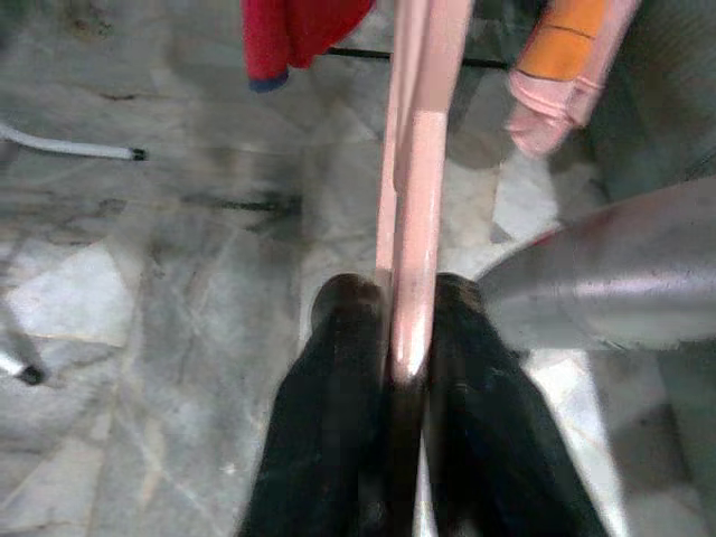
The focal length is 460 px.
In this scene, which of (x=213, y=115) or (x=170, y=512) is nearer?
(x=170, y=512)

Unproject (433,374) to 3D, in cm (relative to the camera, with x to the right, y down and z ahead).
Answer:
(1.1, 1.7, 7.0)

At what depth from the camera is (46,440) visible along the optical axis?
704 millimetres

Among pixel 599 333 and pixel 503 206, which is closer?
pixel 599 333

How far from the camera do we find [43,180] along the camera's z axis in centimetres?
91.8

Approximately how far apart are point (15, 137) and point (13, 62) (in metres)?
0.371

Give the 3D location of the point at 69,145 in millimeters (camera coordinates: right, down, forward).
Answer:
(-564, -228, 870)

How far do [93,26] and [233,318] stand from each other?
2.886ft

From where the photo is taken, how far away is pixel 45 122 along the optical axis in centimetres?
98.0

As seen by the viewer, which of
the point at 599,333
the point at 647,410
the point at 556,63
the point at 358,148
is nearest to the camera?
the point at 599,333

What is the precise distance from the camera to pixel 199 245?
87.1 centimetres

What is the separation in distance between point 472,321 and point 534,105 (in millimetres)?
672

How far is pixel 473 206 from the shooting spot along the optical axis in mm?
967

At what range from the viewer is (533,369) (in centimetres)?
81.4

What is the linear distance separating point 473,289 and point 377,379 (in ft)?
0.096

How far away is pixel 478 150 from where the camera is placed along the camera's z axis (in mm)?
1038

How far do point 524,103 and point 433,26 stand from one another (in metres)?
0.680

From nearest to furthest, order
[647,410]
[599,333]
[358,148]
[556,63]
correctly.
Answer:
[599,333] → [556,63] → [647,410] → [358,148]

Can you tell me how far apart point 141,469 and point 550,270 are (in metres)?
0.669

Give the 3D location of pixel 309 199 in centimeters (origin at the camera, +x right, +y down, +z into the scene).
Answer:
(-11.0, -13.4, 93.9)

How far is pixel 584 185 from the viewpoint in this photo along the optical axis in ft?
3.304

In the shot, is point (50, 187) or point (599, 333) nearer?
point (599, 333)

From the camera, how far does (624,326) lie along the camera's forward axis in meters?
0.299
